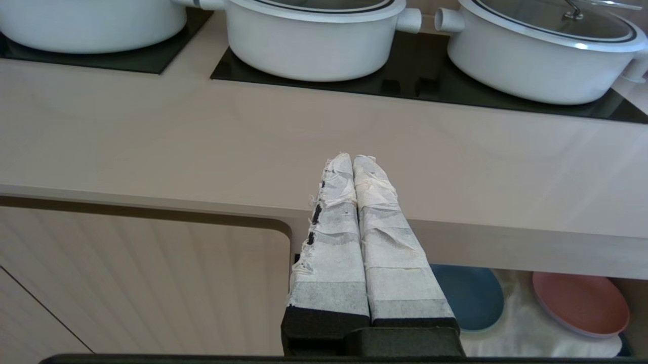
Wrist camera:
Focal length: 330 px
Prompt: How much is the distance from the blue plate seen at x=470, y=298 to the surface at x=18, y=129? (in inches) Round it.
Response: 34 inches

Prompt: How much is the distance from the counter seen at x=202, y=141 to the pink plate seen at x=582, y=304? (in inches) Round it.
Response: 35 inches

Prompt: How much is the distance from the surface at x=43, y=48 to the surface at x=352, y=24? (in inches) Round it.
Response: 20 inches

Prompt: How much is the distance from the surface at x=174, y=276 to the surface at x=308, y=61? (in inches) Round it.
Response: 15 inches

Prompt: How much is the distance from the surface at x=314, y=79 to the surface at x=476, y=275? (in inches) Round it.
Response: 24 inches

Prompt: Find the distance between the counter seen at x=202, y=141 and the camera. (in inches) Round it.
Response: 17 inches

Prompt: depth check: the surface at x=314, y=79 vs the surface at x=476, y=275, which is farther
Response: the surface at x=476, y=275

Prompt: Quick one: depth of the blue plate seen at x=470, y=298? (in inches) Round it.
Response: 30 inches

